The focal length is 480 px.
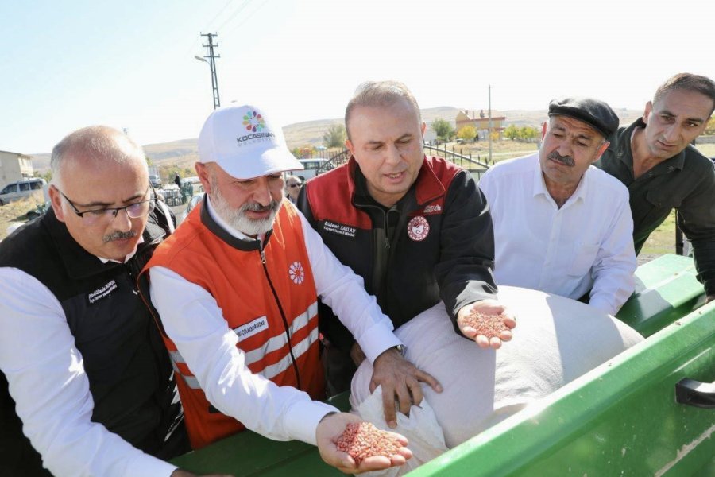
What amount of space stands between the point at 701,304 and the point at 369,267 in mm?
2065

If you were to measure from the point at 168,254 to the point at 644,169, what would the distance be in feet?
9.47

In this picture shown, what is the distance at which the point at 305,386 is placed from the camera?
2.01m

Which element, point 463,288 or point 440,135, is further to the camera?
point 440,135

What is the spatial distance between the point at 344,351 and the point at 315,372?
0.31 meters

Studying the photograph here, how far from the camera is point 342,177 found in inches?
88.4

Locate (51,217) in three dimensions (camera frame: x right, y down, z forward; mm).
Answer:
(-1039, -71, 1612)

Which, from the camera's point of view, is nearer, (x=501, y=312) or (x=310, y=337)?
(x=501, y=312)

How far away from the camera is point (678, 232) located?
14.6ft

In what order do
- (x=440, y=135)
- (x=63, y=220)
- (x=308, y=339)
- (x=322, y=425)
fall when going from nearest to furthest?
(x=322, y=425) < (x=63, y=220) < (x=308, y=339) < (x=440, y=135)

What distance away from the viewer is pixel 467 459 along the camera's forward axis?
0.96 m

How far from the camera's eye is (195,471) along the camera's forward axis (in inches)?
61.1

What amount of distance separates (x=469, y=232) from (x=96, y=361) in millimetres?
1513

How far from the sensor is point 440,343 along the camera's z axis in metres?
1.71

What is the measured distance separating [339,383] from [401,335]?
75 cm

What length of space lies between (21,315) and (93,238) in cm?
31

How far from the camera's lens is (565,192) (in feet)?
8.63

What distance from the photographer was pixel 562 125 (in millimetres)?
2508

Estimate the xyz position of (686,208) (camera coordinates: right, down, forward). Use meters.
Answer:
(2.13, -0.19, 3.09)

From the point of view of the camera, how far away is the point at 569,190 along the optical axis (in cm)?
262

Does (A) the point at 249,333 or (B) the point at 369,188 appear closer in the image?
(A) the point at 249,333

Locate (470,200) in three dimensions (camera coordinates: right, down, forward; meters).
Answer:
(0.50, -0.17, 2.10)

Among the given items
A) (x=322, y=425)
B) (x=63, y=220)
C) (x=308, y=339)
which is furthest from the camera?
(x=308, y=339)
